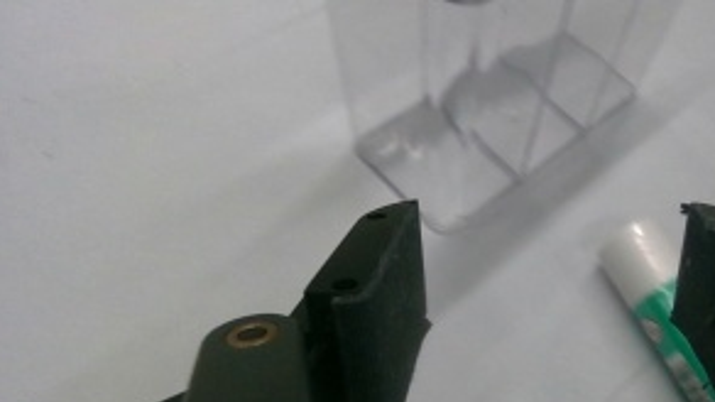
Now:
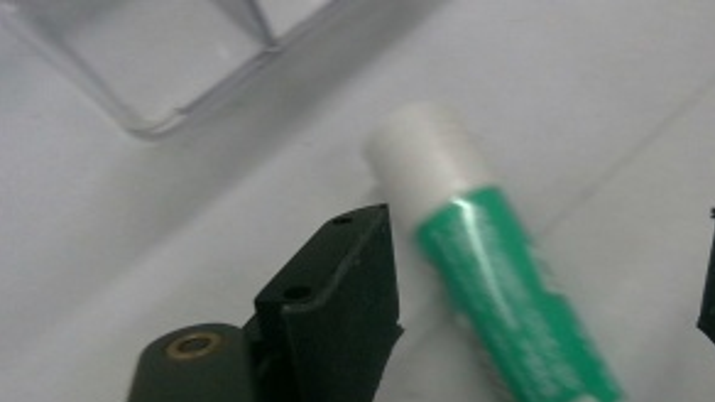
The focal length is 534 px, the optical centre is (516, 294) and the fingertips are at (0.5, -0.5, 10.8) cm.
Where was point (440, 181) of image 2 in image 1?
[650, 275]
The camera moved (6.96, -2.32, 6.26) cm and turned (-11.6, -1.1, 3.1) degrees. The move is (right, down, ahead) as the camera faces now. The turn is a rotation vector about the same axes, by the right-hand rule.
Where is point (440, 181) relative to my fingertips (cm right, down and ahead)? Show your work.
Match in image 1: (650, 275)
Lens distortion: small
With the camera's turn undone = (650, 275) rotated by (11.6, 1.1, -3.1) degrees = (661, 156)
Parallax in x = 661 − 440 = 221 px
Pixels from centre = 661 − 516 = 145 px
Depth = (focal length × move right − pixels from centre × move ahead) ÷ parallax = (534 × 6.96 − 145 × 6.26) ÷ 221 = (3716.64 − 907.7) ÷ 221 = 2808.94 ÷ 221 = 12.7 cm
Right of the camera = (x − centre x) × depth ÷ focal length = (440 − 516) × 12.7 ÷ 534 = -1.8 cm
Down from the camera = (y − centre y) × depth ÷ focal length = (181 − 294) × 12.7 ÷ 534 = -2.7 cm
From the fingertips = (right, down, depth) − fingertips = (-1.8, -2.7, 12.7) − (0.5, -0.5, 10.8) = (-2.3, -2.2, 1.9) cm
Between the fingers? no
